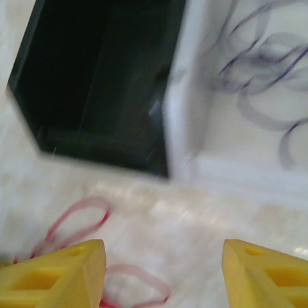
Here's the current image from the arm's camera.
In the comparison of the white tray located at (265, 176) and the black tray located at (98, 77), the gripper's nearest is the white tray.
